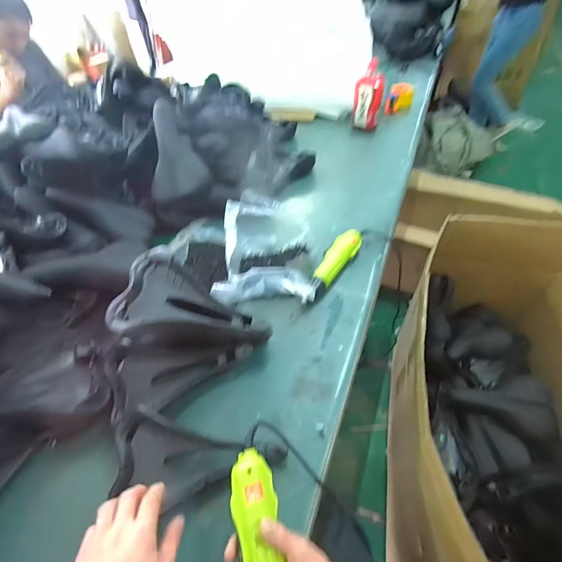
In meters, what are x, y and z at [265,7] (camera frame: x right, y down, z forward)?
(-0.091, -1.583, 1.868)

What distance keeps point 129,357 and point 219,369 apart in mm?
155

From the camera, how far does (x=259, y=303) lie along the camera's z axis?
2.281 feet

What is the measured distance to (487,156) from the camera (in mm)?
2318

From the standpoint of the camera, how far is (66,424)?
487mm

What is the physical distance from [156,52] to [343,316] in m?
2.569

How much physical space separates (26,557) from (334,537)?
458mm

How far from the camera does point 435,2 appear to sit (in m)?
1.910

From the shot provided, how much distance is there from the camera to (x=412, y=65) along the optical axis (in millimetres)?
1612

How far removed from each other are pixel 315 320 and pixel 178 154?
53.6cm

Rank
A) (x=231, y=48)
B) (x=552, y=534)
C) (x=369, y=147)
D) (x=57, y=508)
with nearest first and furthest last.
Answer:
(x=57, y=508)
(x=552, y=534)
(x=369, y=147)
(x=231, y=48)

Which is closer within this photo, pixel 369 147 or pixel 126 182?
pixel 126 182

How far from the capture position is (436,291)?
1045mm

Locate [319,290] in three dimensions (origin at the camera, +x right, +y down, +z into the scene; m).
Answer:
(0.079, 0.020, 0.670)

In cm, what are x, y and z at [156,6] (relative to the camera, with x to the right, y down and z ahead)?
(-81.7, -180.6, 212.2)

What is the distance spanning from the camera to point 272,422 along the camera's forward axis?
520 mm

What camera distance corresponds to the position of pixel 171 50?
2266 millimetres

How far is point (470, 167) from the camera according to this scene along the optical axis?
2.348 m

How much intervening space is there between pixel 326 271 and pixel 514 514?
0.708 m

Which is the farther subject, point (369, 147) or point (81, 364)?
point (369, 147)

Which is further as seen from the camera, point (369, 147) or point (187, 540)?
point (369, 147)

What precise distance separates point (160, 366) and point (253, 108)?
36.55 inches

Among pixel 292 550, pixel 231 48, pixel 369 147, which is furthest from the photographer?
pixel 231 48
